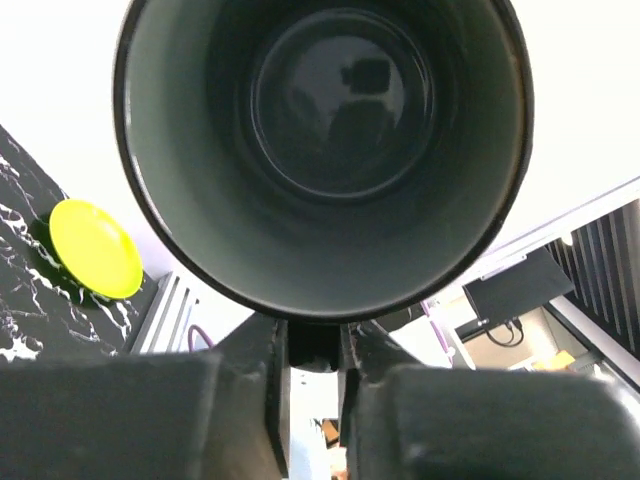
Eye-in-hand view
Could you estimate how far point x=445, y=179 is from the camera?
108 mm
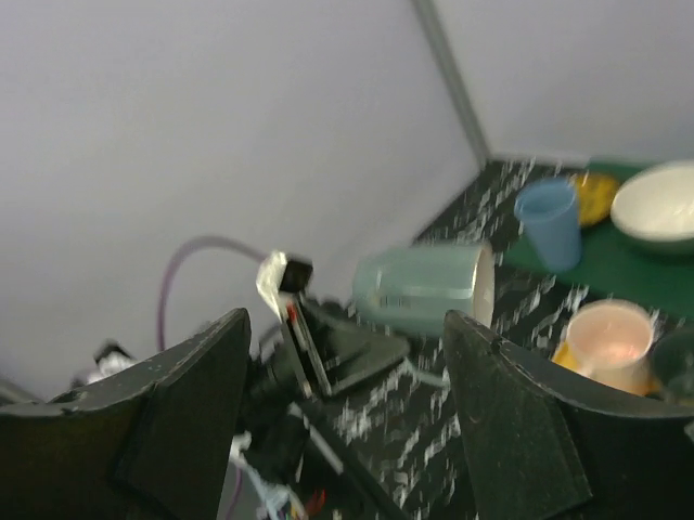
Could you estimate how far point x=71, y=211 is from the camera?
638 mm
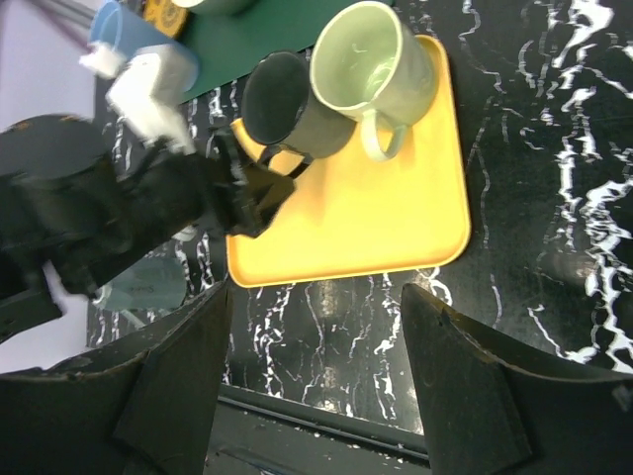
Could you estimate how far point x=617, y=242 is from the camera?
277 mm
